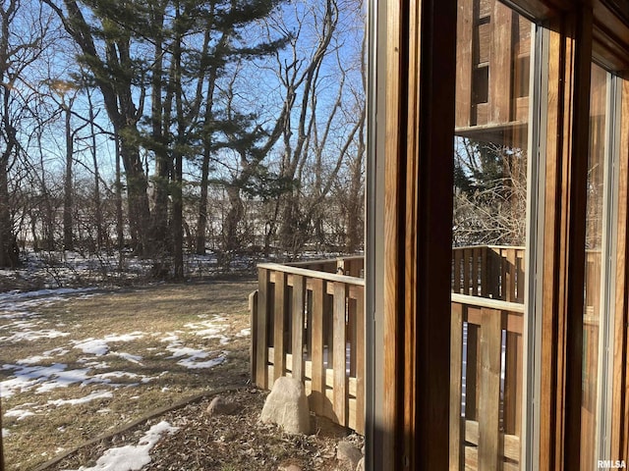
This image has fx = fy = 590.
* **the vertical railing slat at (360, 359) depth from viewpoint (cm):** 412.2
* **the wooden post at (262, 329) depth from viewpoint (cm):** 456.1
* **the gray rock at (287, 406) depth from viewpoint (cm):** 446.5
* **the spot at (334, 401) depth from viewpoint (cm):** 469.5
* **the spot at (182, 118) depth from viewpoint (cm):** 332.3
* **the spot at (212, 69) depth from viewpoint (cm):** 343.8
